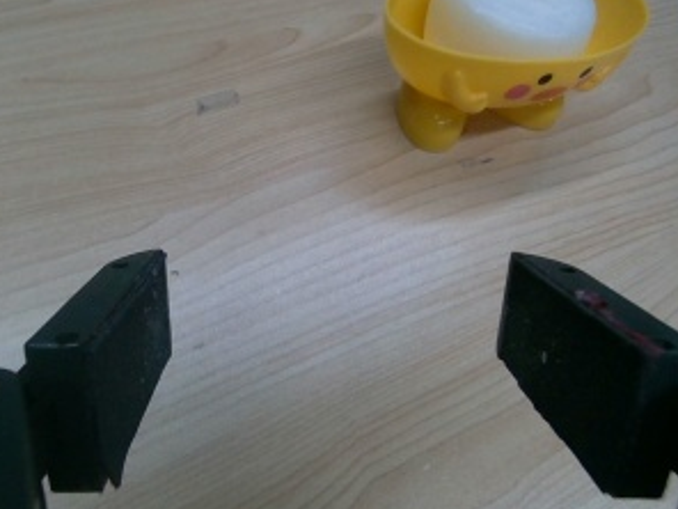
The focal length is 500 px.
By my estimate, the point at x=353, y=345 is 18.2 cm from the camera.
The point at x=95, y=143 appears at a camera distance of 20.2 cm.
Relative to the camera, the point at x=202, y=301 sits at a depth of 17.7 cm.
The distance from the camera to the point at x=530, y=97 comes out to 21.6 cm.
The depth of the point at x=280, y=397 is 16.6 cm.
